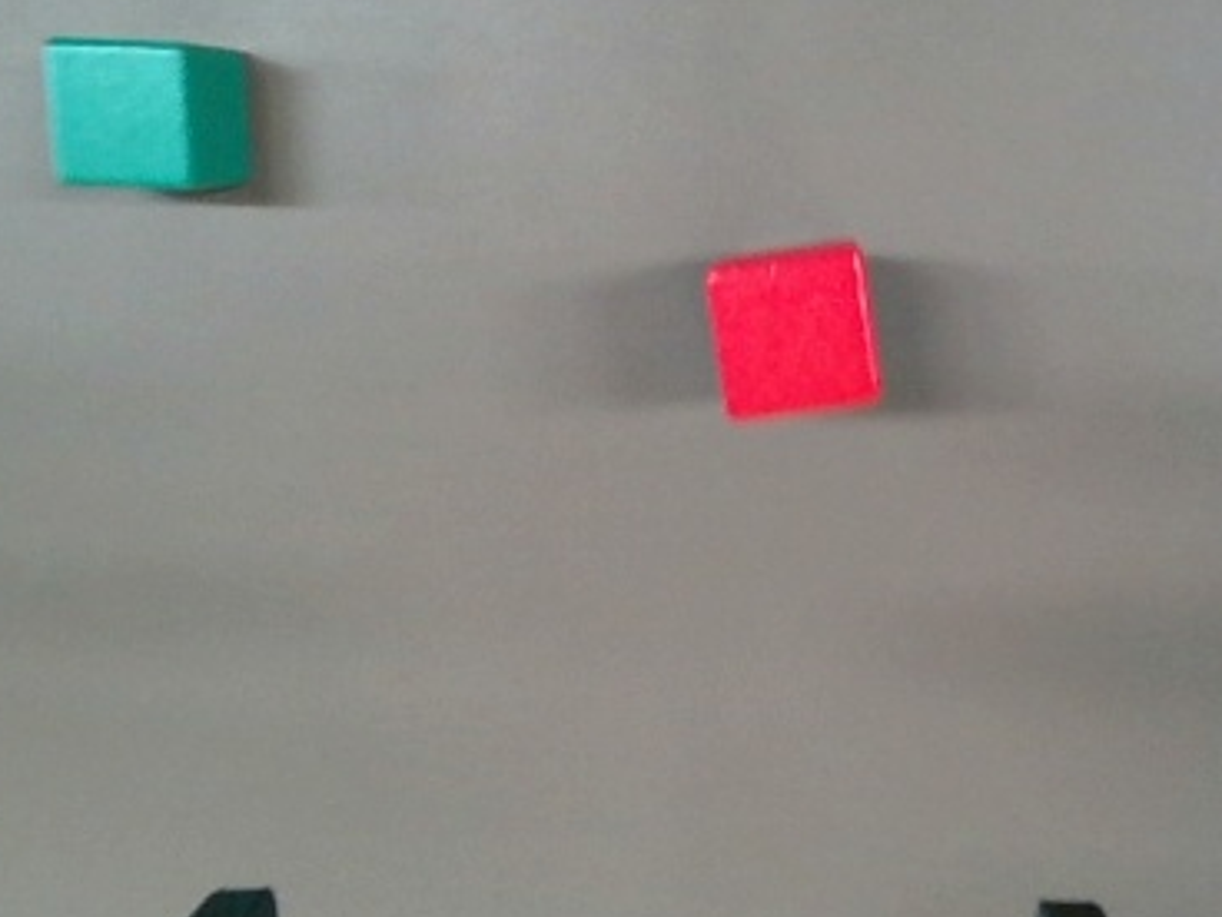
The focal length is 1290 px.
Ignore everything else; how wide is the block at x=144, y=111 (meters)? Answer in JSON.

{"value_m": 0.067}

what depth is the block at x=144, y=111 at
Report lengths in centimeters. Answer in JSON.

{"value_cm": 43.9}

